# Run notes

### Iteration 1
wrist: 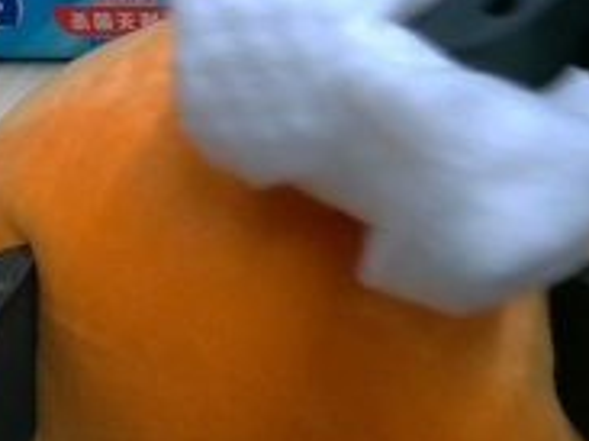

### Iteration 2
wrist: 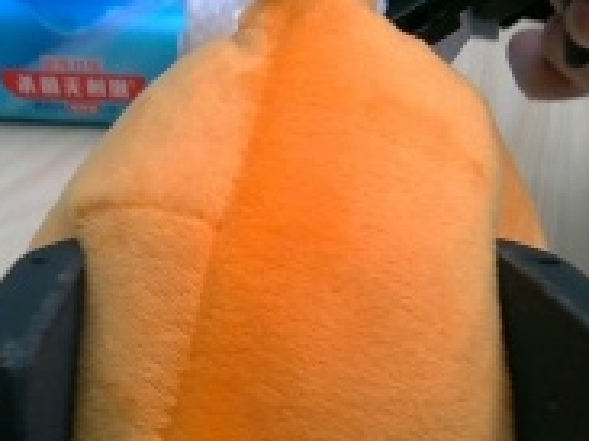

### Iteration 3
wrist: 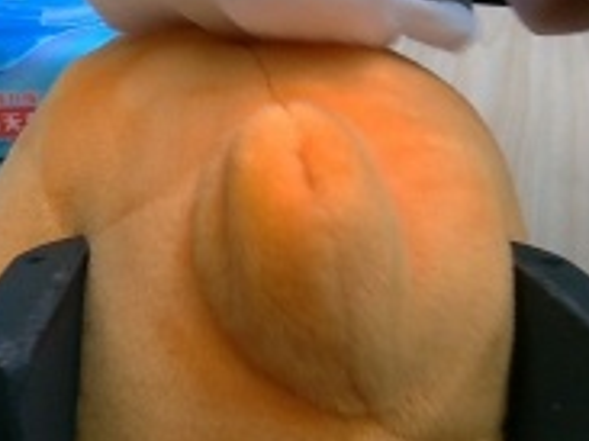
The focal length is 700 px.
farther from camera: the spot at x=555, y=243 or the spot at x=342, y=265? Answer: The spot at x=555, y=243.
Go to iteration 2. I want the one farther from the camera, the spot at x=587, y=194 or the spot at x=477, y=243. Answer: The spot at x=587, y=194.
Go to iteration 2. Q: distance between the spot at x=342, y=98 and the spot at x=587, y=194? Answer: 9.7 inches.
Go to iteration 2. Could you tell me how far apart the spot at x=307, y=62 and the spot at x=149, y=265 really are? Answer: 1.4 inches.
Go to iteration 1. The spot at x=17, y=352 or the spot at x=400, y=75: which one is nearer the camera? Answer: The spot at x=400, y=75.
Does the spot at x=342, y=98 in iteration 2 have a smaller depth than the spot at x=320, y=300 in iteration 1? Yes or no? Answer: No.
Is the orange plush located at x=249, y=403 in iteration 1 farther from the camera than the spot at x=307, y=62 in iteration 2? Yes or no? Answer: No.
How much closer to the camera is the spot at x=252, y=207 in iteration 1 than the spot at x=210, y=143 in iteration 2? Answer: 0.8 inches.
